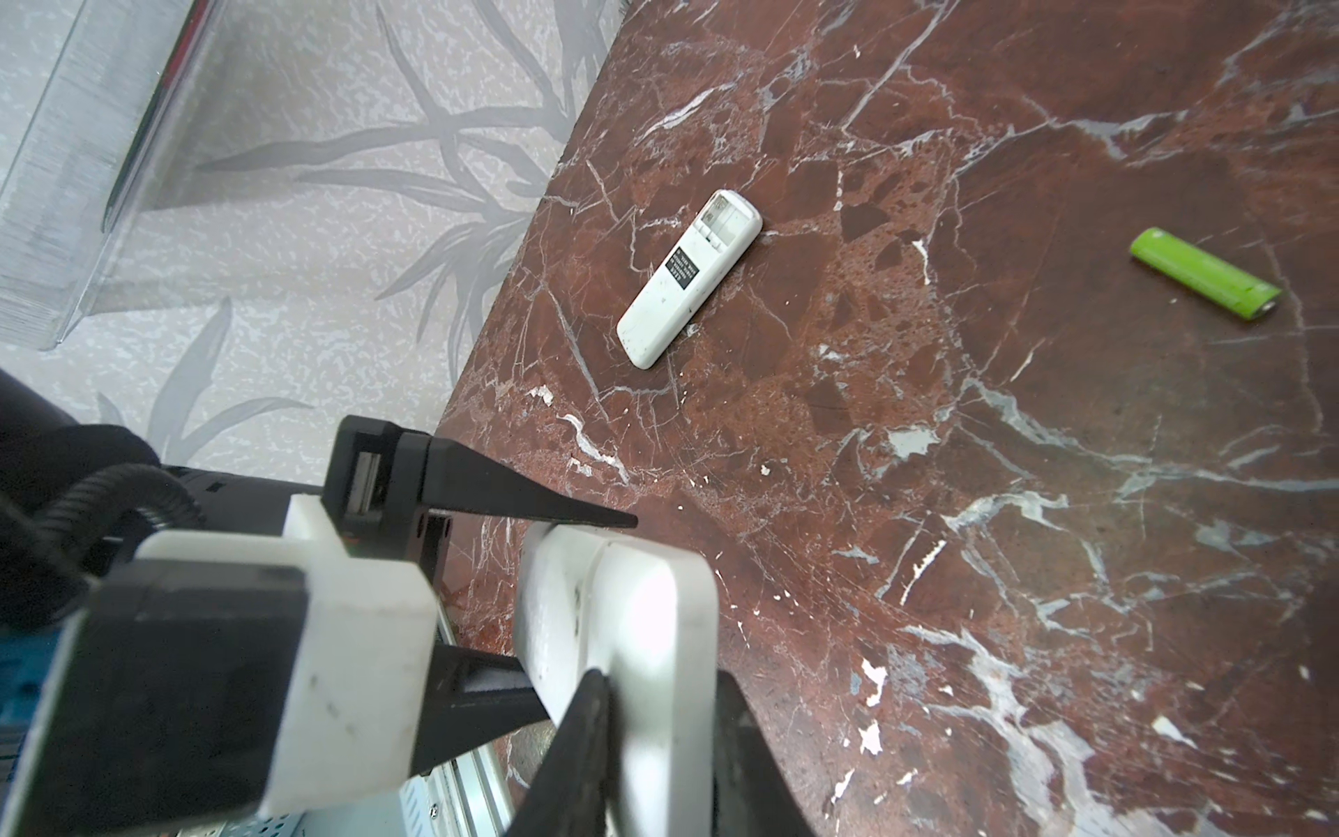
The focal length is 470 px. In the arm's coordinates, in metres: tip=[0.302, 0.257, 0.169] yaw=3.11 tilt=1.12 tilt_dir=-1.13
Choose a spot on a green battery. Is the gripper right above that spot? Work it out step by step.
Green battery: at (1201, 271)
Spot straight below the gripper: (903, 678)
Gap right in the image ≈ 0.131 m
Gap up in the image ≈ 0.121 m
Image right, in the arm's axes = (cos(yaw), sin(yaw)) = (cos(3.11), sin(3.11)) = (-1.000, 0.032)
Image up, in the arm's axes = (-sin(yaw), cos(yaw)) = (-0.032, -1.000)
Move = gap right × image right + gap up × image up = 0.131 × (-1.000, 0.032) + 0.121 × (-0.032, -1.000) = (-0.135, -0.117) m
Goal = tip + move = (0.302, 0.257) + (-0.135, -0.117) = (0.167, 0.140) m
Length of the move = √((-0.135)² + (-0.117)²) = 0.179 m
Lined up (within 0.02 m)? 0.179 ≥ 0.02, so no
